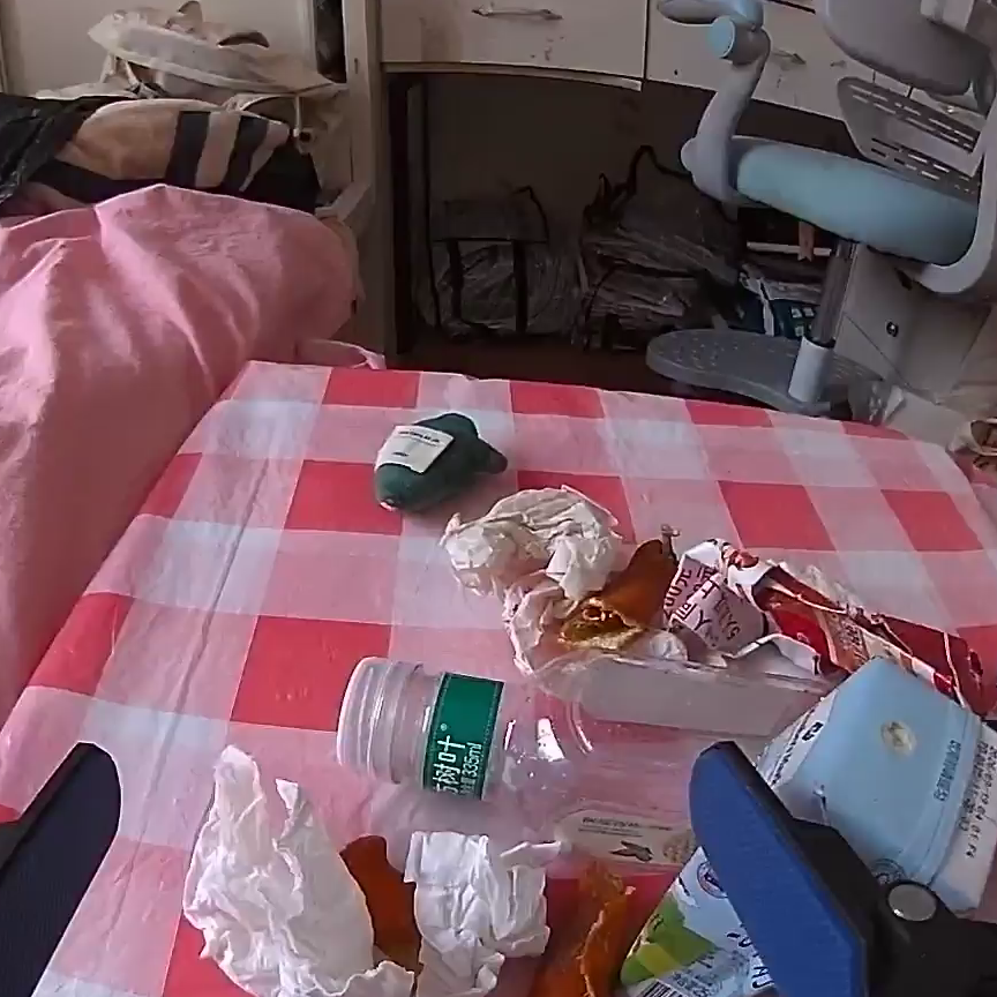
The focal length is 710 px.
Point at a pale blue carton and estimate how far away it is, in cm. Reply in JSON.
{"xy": [897, 772], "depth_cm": 9.8}
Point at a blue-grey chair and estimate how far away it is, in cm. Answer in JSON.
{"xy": [902, 160], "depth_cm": 51.7}
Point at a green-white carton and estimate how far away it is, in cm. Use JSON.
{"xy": [695, 974], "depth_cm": 14.6}
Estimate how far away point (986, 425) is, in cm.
71.8
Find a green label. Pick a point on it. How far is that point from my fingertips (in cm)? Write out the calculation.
Where the fingertips would meet: at (399, 737), depth ≈ 13.1 cm
Green label: at (441, 732), depth ≈ 20.2 cm
Ahead = object depth - fingertip depth = 20.2 - 13.1 = 7.1 cm
Right of the fingertips ≈ 1.2 cm
Down from the fingertips ≈ 1.8 cm
Straight-line distance = √(ahead² + right² + down²) = √(7.1² + 1.2² + 1.8²) = 7.4 cm
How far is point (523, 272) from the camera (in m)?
1.30
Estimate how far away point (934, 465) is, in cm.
36.6
